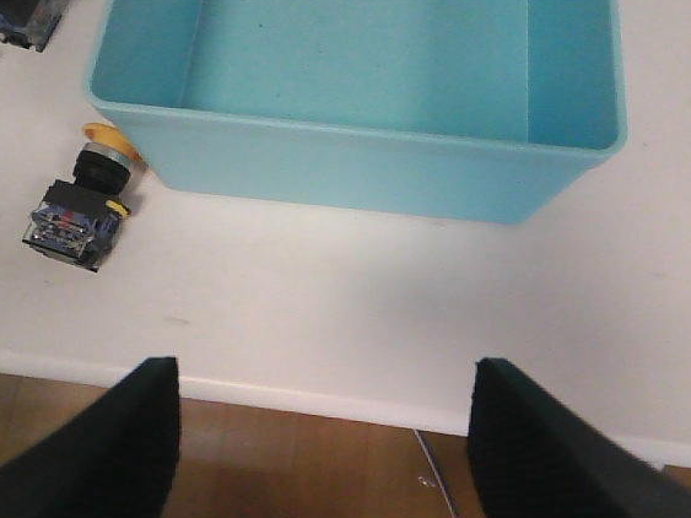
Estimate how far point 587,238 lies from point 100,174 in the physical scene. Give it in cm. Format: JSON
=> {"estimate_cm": 29}
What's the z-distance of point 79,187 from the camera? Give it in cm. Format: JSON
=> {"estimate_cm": 33}
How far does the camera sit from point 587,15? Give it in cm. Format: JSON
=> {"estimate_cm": 31}
